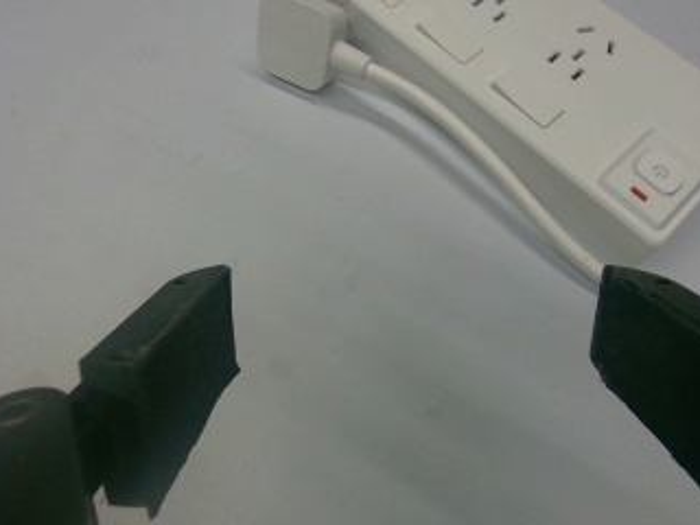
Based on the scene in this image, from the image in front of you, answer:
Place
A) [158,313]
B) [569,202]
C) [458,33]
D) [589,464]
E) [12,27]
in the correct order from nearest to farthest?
[158,313], [589,464], [569,202], [458,33], [12,27]

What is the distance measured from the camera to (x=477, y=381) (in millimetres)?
173

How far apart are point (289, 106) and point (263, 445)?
14.6cm

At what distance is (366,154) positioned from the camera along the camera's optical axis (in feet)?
0.690

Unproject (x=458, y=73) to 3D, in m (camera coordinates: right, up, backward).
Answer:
(0.045, 0.079, -0.196)

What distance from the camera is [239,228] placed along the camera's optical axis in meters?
0.197

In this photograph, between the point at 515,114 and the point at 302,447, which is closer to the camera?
the point at 302,447

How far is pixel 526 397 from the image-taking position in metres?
0.171

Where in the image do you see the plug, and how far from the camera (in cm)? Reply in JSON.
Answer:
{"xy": [302, 40], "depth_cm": 20.4}

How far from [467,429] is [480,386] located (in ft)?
0.054

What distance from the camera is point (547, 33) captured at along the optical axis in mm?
204

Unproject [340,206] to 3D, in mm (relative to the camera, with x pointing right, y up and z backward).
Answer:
(-4, 23, -201)

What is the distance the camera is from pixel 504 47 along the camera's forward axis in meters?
0.201

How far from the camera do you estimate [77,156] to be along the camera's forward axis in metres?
0.210

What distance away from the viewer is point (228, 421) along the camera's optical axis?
16.9cm

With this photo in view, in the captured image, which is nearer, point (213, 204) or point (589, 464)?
point (589, 464)

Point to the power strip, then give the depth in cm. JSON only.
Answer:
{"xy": [574, 99], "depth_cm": 19.0}

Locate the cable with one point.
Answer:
(475, 141)

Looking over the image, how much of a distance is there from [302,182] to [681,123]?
0.510 ft

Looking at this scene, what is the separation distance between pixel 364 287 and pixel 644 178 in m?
0.113
